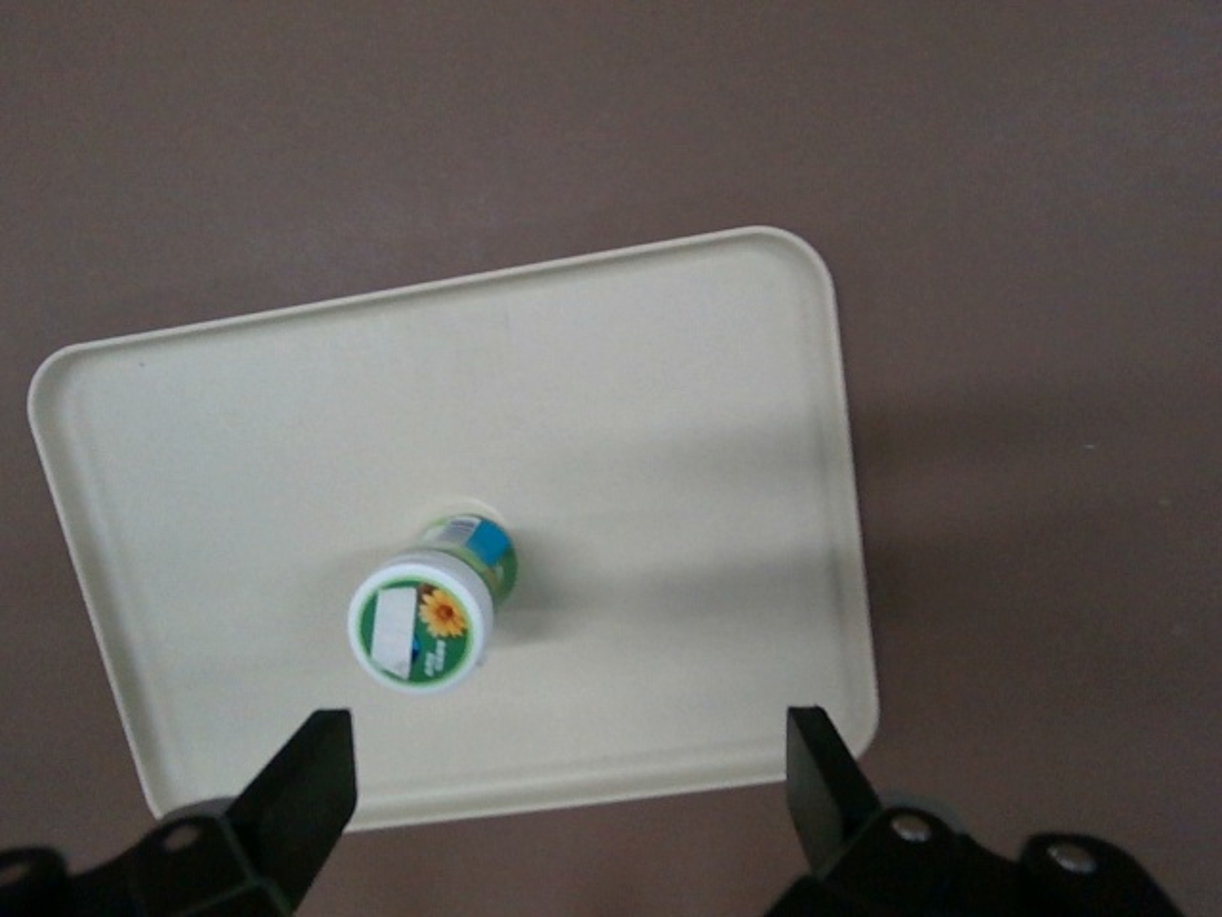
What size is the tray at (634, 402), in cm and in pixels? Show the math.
Actual size: about 38.1 cm
Edges: (93, 620), (854, 487)
Size in the image = sqrt((854 - 93)^2 + (620 - 487)^2) = 773 px
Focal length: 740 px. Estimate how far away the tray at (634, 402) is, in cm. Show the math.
Depth = focal length * actual size / size in the image = 740 * 38.1 / 773 = 36.5 cm
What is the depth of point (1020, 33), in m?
0.311
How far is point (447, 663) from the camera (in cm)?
26.0
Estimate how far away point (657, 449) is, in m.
0.347
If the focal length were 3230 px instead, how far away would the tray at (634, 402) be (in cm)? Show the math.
Depth = focal length * actual size / size in the image = 3230 * 38.1 / 773 = 159.2 cm
